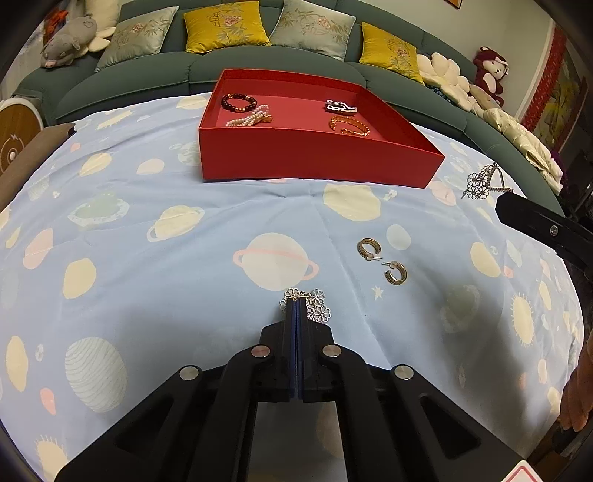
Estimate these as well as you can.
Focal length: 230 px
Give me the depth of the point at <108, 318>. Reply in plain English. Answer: I'd say 9.8 cm.
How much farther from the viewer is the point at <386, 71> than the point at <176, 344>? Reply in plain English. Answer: Looks like 74.7 cm.
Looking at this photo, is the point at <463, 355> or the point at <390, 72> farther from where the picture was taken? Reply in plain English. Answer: Looks like the point at <390, 72>.
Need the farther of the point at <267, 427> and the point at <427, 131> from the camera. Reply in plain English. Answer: The point at <427, 131> lies farther out.
